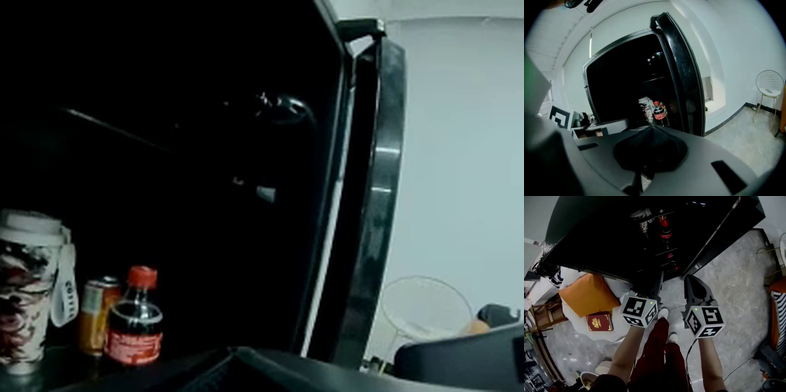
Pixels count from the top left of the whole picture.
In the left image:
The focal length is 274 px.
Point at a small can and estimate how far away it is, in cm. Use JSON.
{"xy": [96, 314], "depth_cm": 34.3}
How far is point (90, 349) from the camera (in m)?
0.343
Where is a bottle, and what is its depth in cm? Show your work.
Position in the image: (134, 318)
Edge pixels: (110, 314), (163, 318)
Apparent size = sqrt((163 - 110)^2 + (318 - 314)^2) = 53 px
Actual size: about 5.3 cm
Depth = focal length * actual size / apparent size = 274 * 5.3 / 53 = 27.4 cm
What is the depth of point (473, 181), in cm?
141.6
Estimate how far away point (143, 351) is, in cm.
25.0
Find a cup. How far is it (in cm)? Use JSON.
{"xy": [23, 292], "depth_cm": 25.0}
